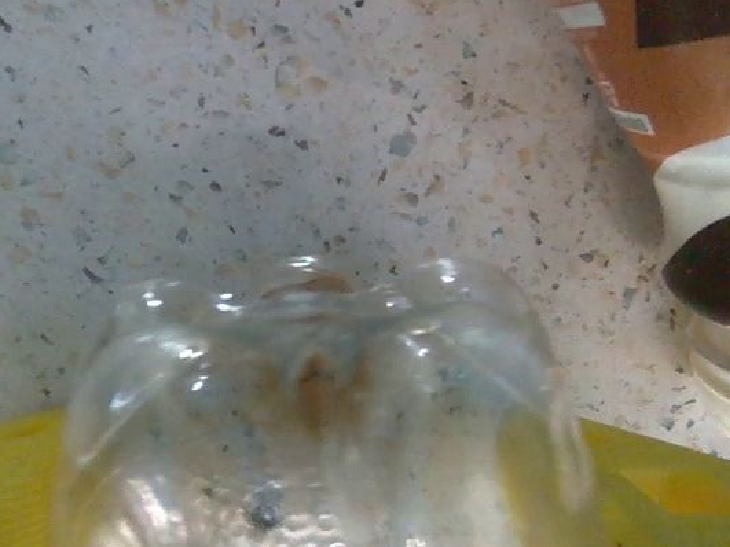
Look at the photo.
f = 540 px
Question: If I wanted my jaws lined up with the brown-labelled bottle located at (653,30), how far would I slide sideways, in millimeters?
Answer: Roughly 43 millimeters right.

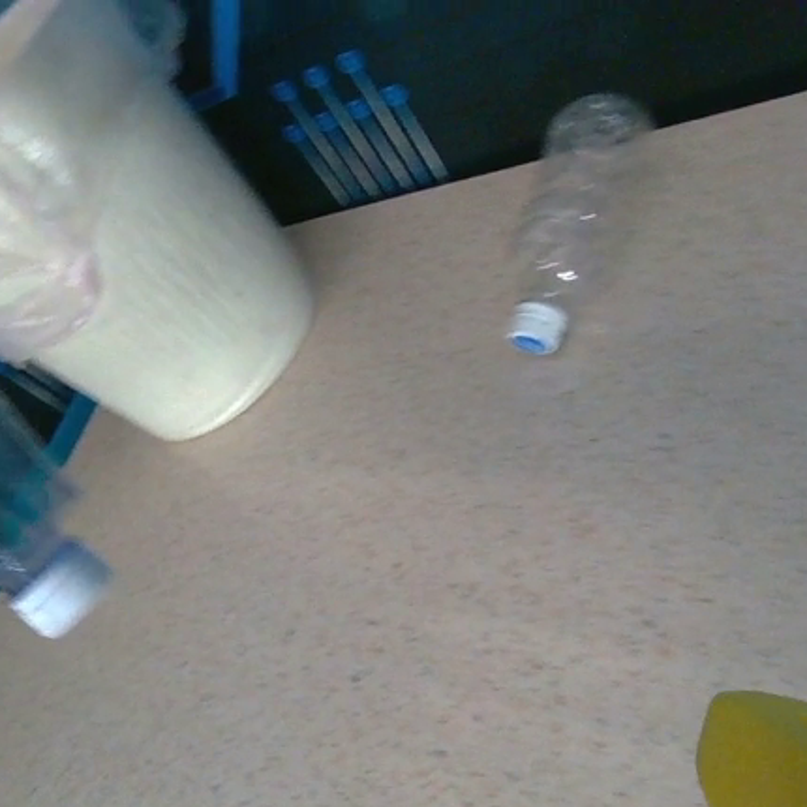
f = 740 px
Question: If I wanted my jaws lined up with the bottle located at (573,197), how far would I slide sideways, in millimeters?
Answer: Roughly 151 millimeters right.

